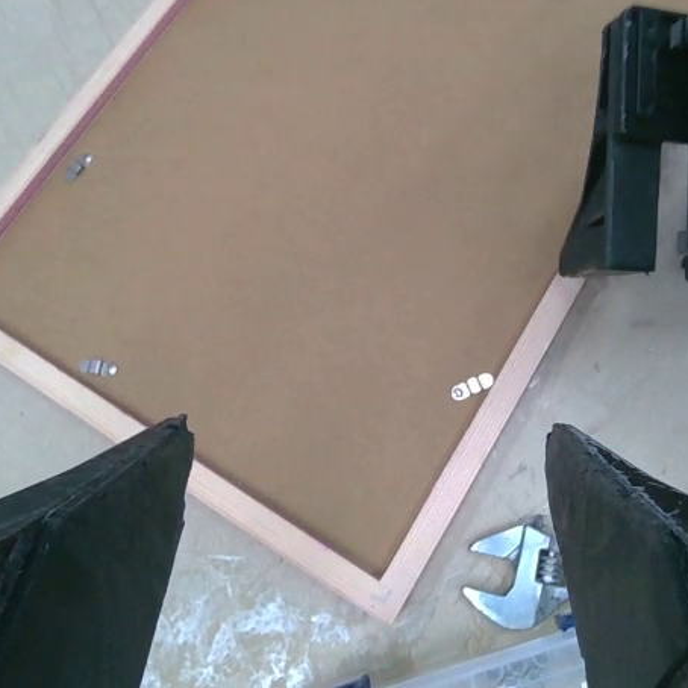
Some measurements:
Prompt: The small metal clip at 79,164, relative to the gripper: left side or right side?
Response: left

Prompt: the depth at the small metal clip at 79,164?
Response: approximately 0.417 meters

